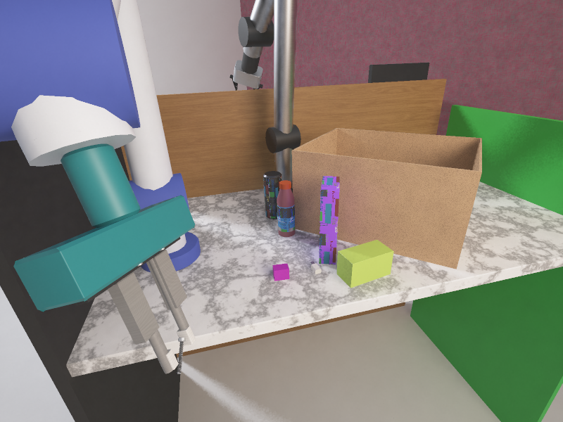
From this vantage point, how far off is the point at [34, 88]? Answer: The depth is 21cm.
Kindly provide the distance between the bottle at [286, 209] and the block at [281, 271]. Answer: Best guess: 19cm.
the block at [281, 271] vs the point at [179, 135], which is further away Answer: The point at [179, 135] lies farther out.
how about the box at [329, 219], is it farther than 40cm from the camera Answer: yes
